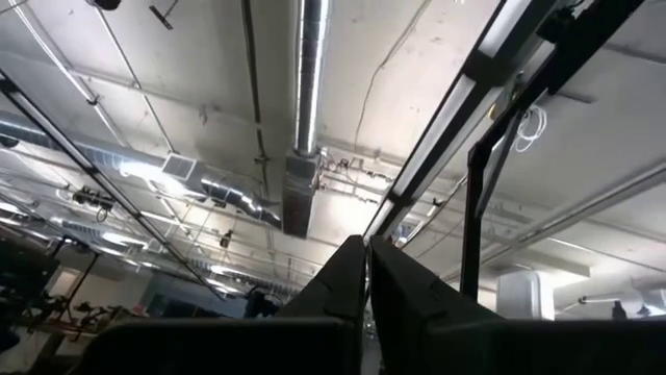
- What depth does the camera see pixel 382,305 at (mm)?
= 84
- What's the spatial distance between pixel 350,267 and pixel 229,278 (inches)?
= 173.9
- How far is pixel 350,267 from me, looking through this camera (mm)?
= 81
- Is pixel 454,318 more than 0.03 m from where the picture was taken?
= yep
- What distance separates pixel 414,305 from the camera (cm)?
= 6.3
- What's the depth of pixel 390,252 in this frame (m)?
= 0.090
